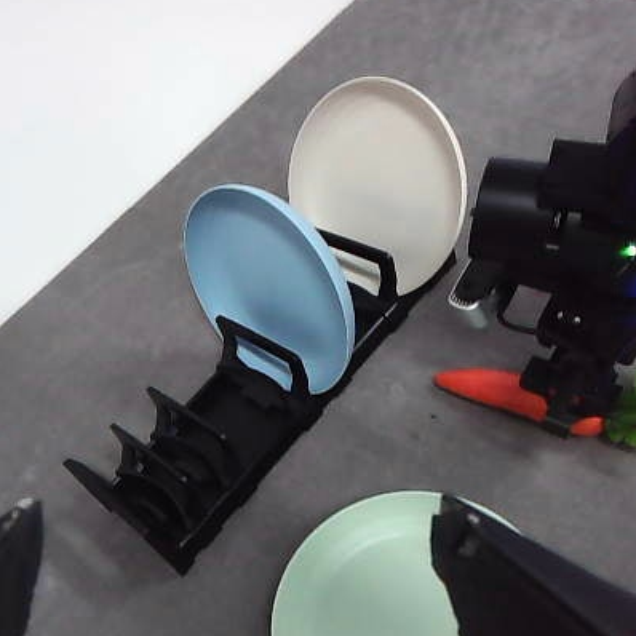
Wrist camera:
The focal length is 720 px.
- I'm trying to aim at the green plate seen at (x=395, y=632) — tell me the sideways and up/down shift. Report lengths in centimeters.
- The planar move that aligns the end effector with the green plate seen at (x=395, y=632) is 11.4 cm right and 28.9 cm down.
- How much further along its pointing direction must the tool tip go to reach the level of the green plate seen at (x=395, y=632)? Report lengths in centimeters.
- The axial distance from the jaws to the green plate seen at (x=395, y=632) is 31.6 cm.
